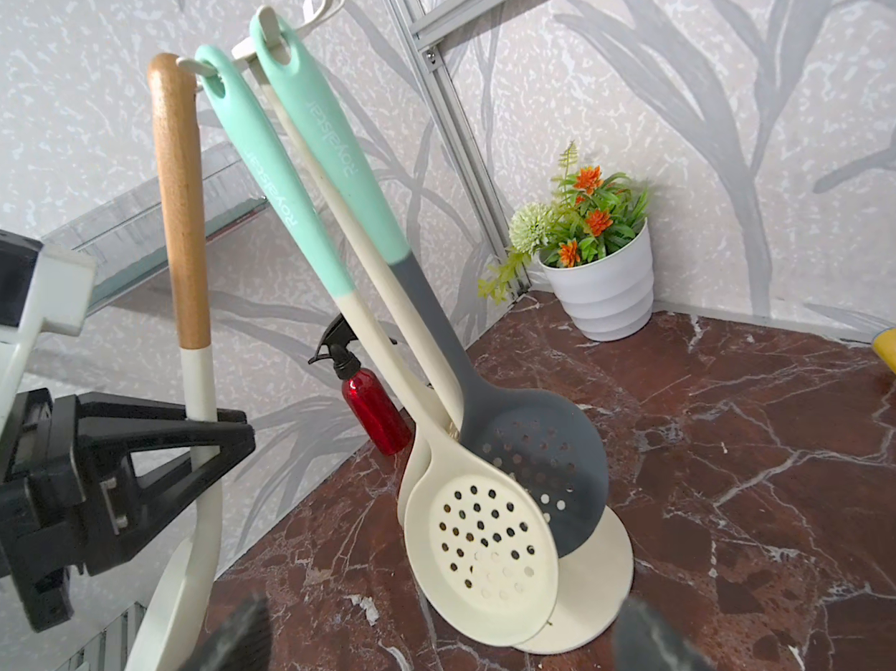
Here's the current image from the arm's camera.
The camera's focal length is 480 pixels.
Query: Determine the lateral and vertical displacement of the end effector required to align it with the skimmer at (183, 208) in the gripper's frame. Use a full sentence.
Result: The alignment correction needed for the skimmer at (183, 208) in gripper coordinates is 118 millimetres left and 41 millimetres up.
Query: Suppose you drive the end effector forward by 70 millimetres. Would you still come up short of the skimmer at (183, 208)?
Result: yes
